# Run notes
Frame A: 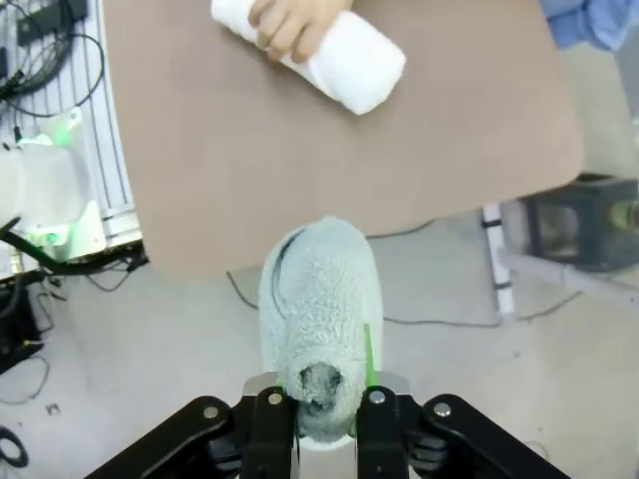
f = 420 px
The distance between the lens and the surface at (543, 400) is 1.52m.
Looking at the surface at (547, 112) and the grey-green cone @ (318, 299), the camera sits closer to the grey-green cone @ (318, 299).
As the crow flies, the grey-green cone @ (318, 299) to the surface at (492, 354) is 1.56m.
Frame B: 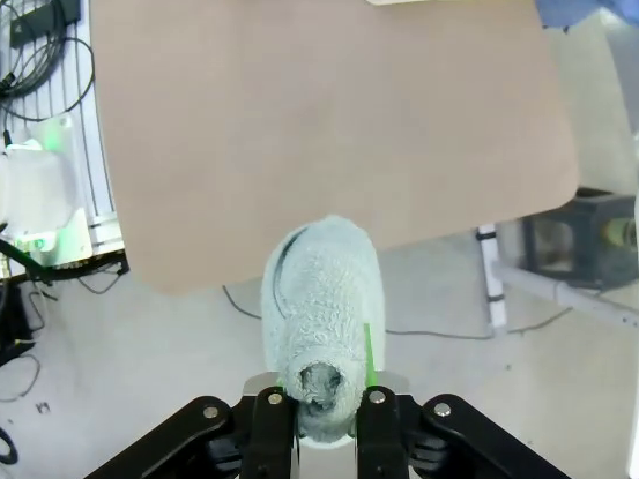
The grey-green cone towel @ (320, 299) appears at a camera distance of 0.14m.
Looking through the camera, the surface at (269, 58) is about 0.46m away.
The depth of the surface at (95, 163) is 0.59m.
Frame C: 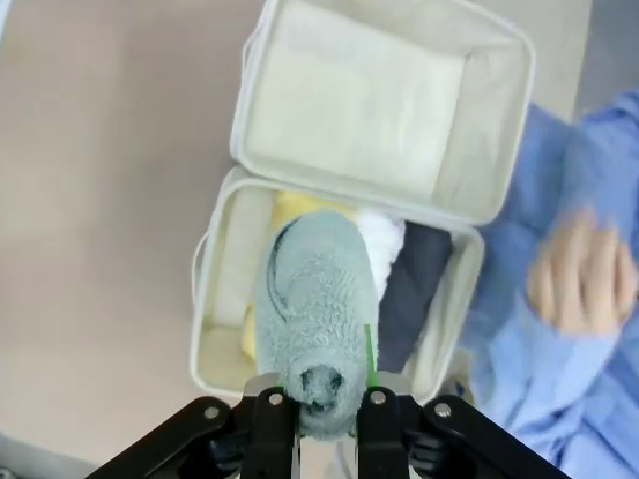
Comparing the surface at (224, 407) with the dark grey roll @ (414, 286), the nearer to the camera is the surface at (224, 407).
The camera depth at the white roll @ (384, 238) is 0.46m.
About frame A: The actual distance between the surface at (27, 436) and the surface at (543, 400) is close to 2.27m.
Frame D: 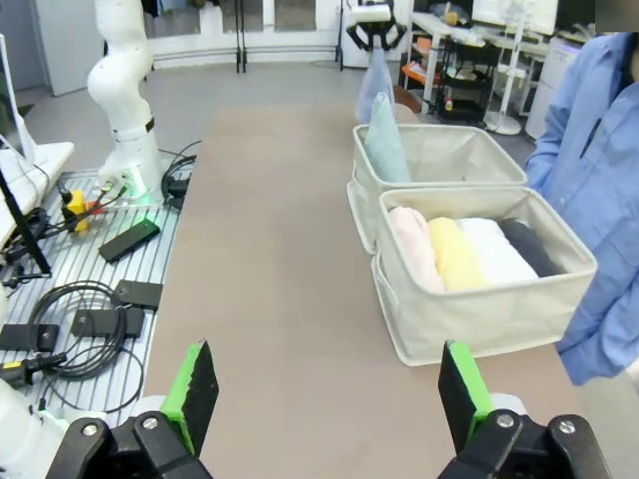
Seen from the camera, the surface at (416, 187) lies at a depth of 0.62m.
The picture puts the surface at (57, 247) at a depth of 0.90m.
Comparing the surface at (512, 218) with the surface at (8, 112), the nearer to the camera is the surface at (512, 218).
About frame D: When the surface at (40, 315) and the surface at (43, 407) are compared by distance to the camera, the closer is the surface at (43, 407).
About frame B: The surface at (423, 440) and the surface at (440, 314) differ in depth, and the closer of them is the surface at (423, 440).
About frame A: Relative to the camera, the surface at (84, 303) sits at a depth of 1.36m.
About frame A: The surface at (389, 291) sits 1.44m from the camera.
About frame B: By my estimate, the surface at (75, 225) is 0.59m from the camera.
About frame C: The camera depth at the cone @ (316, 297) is 0.14m.
